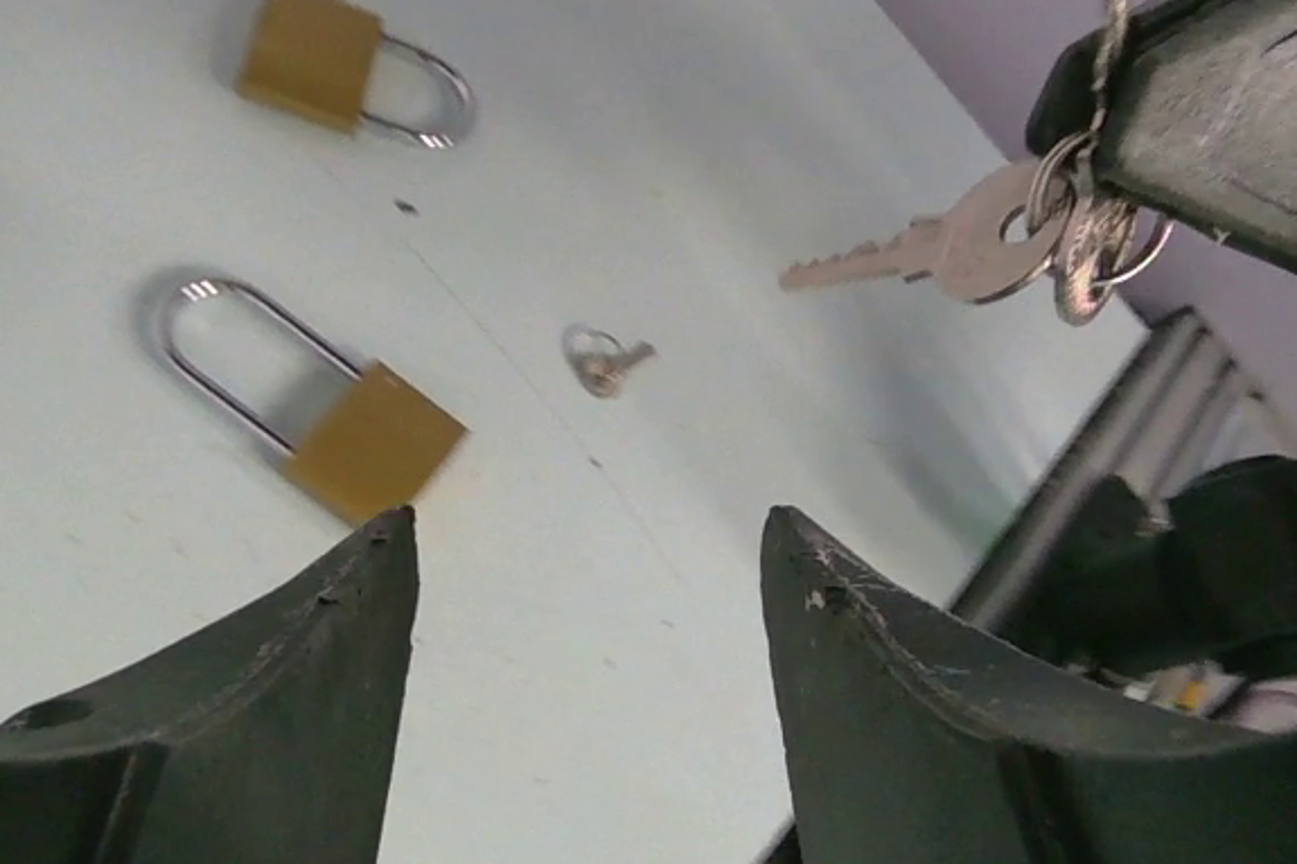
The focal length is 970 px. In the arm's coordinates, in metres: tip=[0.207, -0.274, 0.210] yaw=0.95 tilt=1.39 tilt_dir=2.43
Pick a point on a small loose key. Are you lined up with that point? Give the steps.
Small loose key: at (605, 359)
Where the gripper would land if lowered straight down: (317, 746)
Offset right in the picture ≈ 0.103 m
Offset up in the picture ≈ 0.171 m
Picture right, in the arm's axes = (cos(yaw), sin(yaw)) = (cos(0.95), sin(0.95)) = (0.582, 0.813)
Picture up, in the arm's axes = (-sin(yaw), cos(yaw)) = (-0.813, 0.582)
Move = offset right · picture right + offset up · picture up = 0.103 · (0.582, 0.813) + 0.171 · (-0.813, 0.582) = (-0.079, 0.183) m
Target = tip + move = (0.207, -0.274) + (-0.079, 0.183) = (0.128, -0.091) m
Length of the move = √((-0.079)² + 0.183²) = 0.199 m
Lined up (within 0.02 m)? 0.199 ≥ 0.02, so no
